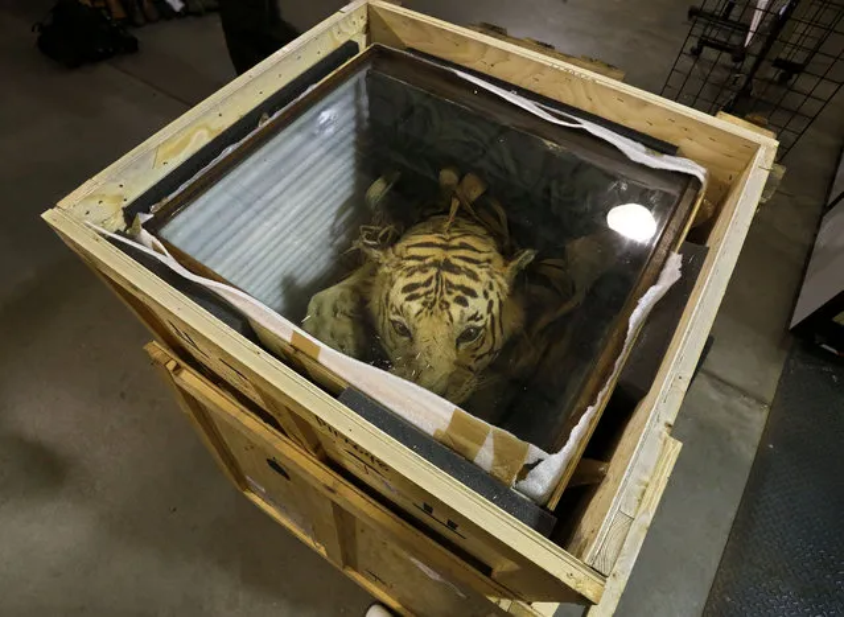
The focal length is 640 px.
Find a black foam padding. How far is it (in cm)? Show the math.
Location: (559, 106)
Edges: (408, 50), (678, 151)
Size in the image = √((678 − 408)² + (151 − 50)²) = 288 px
Real size ≈ 55.0 cm
Depth = focal length × real size ÷ size in the image = 640 × 55.0 ÷ 288 = 122.2 cm
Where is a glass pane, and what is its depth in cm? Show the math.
Location: (441, 239)
Edges: (215, 172), (639, 295)
Size in the image = √((639 − 215)² + (295 − 172)²) = 441 px
Real size ≈ 84.9 cm
Depth = focal length × real size ÷ size in the image = 640 × 84.9 ÷ 441 = 123.2 cm
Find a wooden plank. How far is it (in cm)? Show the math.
Location: (325, 407)
Edges: (44, 217), (598, 593)
Size in the image = √((598 − 44)² + (593 − 217)²) = 670 px
Real size ≈ 87.8 cm
Depth = focal length × real size ÷ size in the image = 640 × 87.8 ÷ 670 = 83.9 cm
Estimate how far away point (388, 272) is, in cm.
123.6
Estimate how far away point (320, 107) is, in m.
1.262
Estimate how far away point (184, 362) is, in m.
1.177
